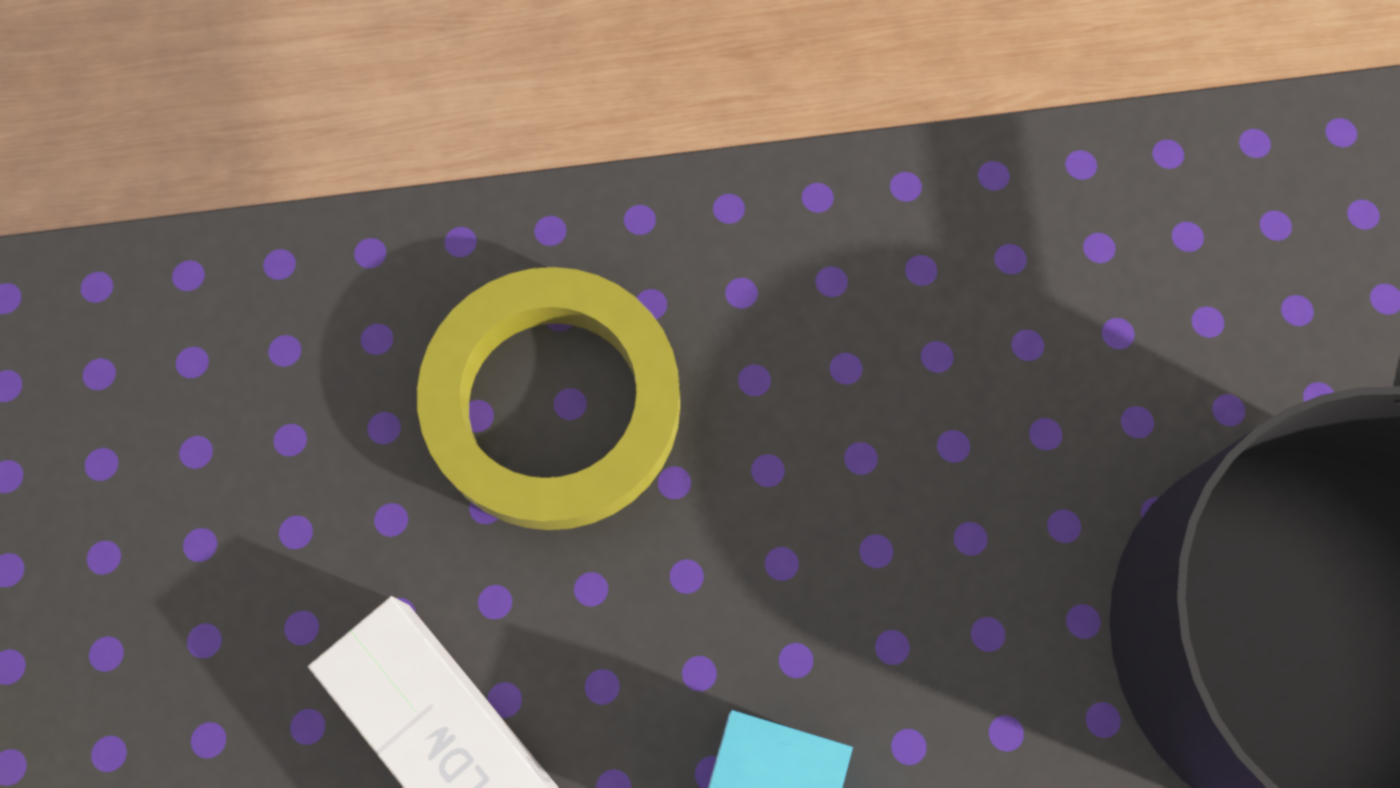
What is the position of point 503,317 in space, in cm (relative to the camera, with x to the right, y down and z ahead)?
(-8.6, -3.3, 60.6)

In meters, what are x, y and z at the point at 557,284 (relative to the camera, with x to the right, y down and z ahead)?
(-0.062, -0.048, 0.610)

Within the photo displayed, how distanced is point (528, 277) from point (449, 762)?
207 millimetres

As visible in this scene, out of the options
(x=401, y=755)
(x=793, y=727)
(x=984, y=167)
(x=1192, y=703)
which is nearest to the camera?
(x=1192, y=703)

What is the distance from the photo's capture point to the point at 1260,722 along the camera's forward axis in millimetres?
583

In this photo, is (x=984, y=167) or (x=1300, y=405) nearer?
(x=1300, y=405)

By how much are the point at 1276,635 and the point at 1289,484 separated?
66mm

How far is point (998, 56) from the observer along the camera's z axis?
1623 millimetres

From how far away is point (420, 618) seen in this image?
23.50 inches

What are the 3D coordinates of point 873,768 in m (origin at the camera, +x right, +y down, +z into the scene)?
(0.072, 0.156, 0.581)

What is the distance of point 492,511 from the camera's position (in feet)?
1.936

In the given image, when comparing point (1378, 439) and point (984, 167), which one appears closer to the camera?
point (1378, 439)

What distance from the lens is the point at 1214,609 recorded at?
23.40 inches

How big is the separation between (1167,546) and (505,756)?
0.881 ft

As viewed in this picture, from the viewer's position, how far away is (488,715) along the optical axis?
1.808ft

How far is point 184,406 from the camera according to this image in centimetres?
62.0

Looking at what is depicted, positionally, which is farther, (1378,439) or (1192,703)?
(1378,439)

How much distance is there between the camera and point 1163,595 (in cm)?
52.3

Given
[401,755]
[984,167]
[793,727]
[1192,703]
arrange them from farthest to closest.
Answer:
[984,167], [793,727], [401,755], [1192,703]

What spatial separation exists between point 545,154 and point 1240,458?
3.626 ft

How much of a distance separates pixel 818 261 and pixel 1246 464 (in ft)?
0.684

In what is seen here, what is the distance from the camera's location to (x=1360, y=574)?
59.8cm

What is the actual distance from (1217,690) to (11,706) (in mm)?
508
